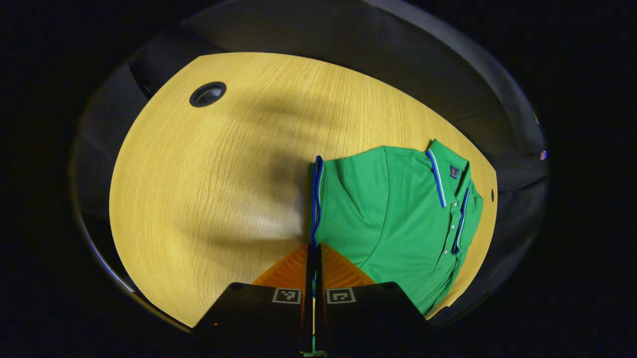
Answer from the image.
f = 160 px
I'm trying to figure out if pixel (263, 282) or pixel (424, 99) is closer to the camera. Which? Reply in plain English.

Between pixel (263, 282) and pixel (424, 99), the one closer to the camera is pixel (263, 282).

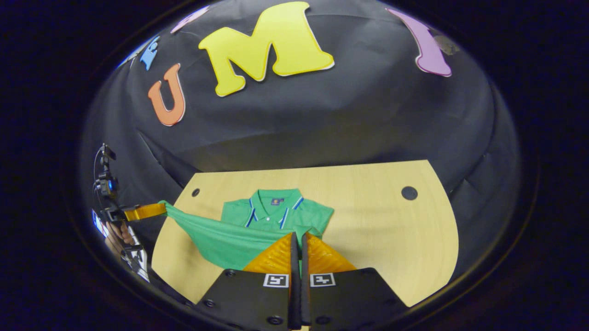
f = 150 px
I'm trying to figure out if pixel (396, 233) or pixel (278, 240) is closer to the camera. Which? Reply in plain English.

Between pixel (396, 233) and pixel (278, 240), the one closer to the camera is pixel (278, 240).

